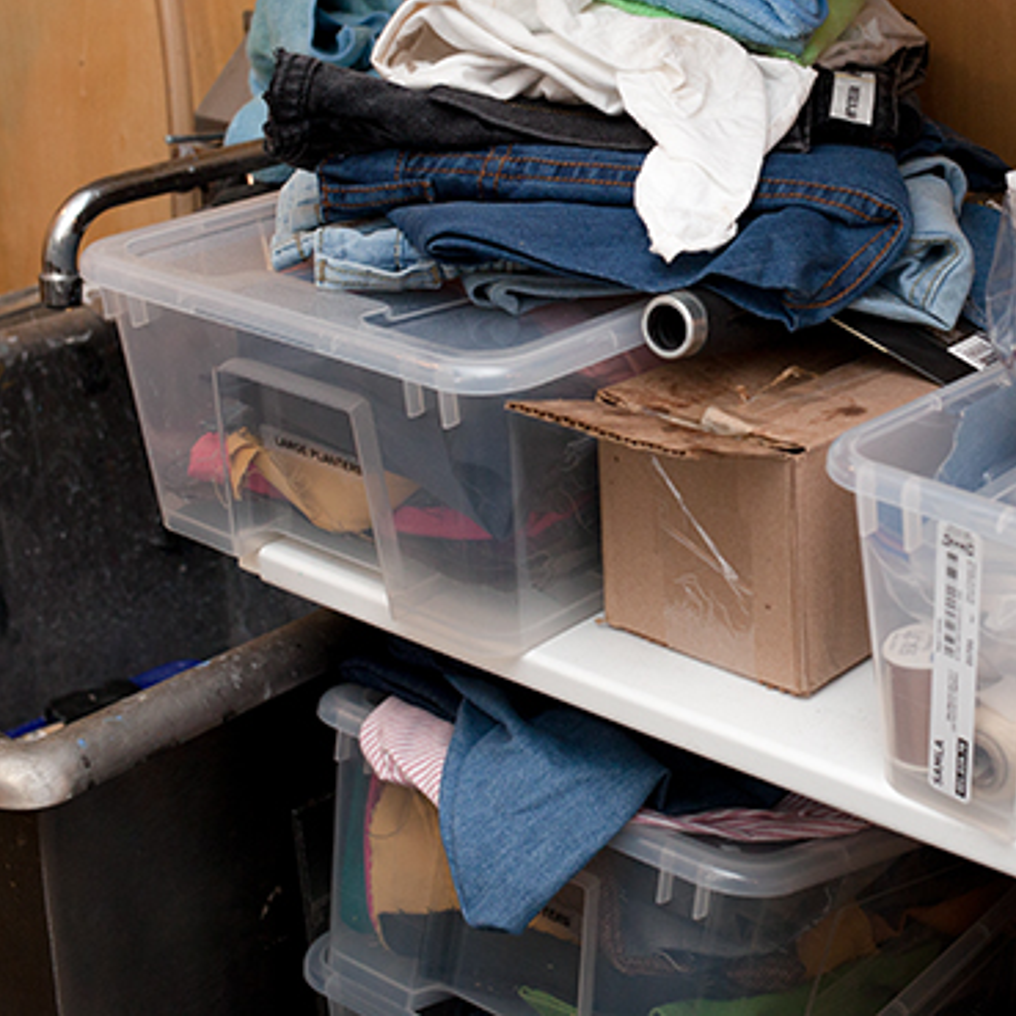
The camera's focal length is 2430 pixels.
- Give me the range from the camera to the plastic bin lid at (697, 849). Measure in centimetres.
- 113.2cm
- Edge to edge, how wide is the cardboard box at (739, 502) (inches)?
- 5.4in
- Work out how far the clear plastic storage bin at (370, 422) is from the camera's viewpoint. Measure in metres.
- 1.117m
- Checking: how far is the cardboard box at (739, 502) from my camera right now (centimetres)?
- 105.0cm
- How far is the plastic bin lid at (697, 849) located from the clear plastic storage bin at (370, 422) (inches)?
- 9.8in
